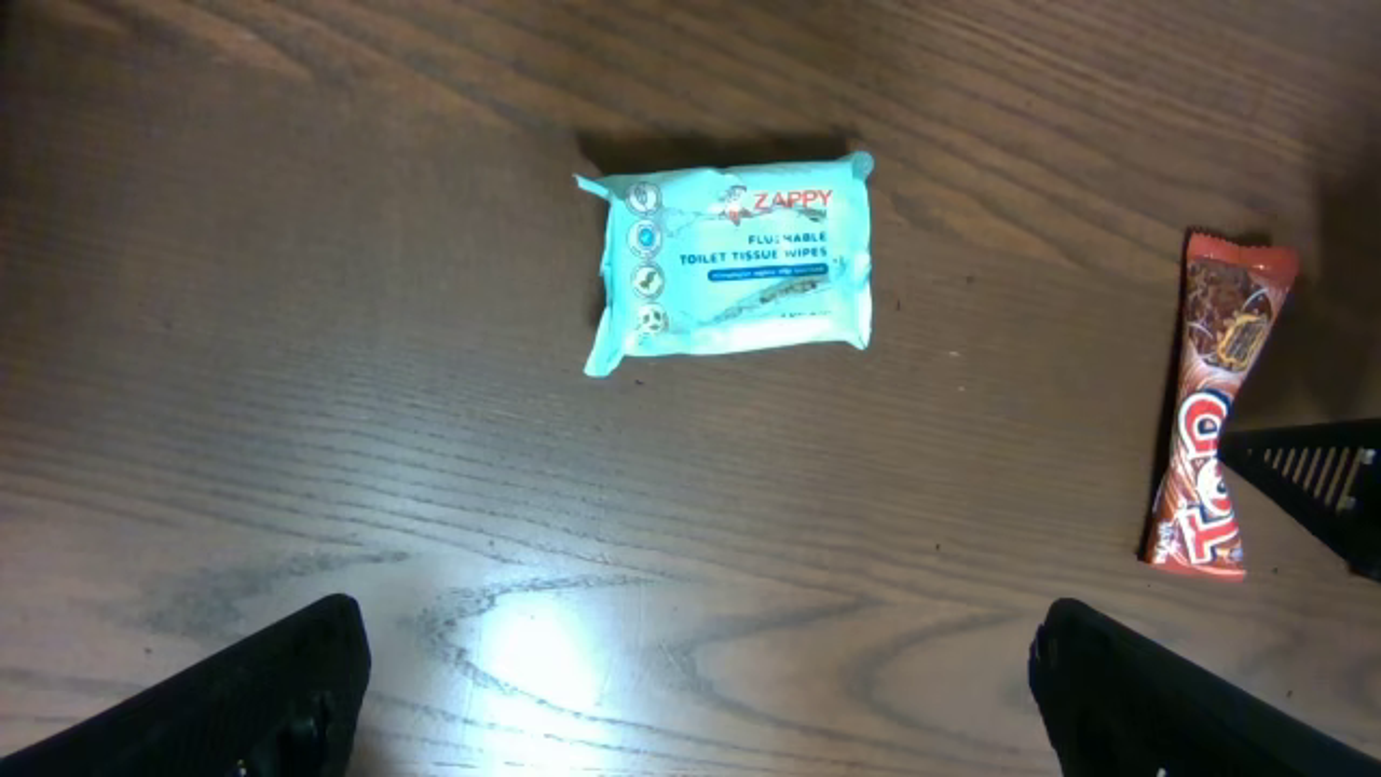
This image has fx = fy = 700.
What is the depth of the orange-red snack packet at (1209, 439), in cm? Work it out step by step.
Real span: about 17.8 cm
Edge pixels: (1187, 572), (1243, 246)
Span in the image = sqrt((1243 - 1187)^2 + (572 - 246)^2) = 331 px
Distance from the camera = focal length * real span / span in the image = 700 * 17.8 / 331 = 37.6 cm
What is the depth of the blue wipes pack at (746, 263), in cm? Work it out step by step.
Real span: about 10.8 cm
Edge pixels: (603, 276), (867, 253)
Span in the image = sqrt((867 - 603)^2 + (276 - 253)^2) = 265 px
Distance from the camera = focal length * real span / span in the image = 700 * 10.8 / 265 = 28.5 cm
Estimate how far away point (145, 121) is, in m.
0.251
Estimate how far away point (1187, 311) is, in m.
0.360
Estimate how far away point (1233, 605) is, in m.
0.403
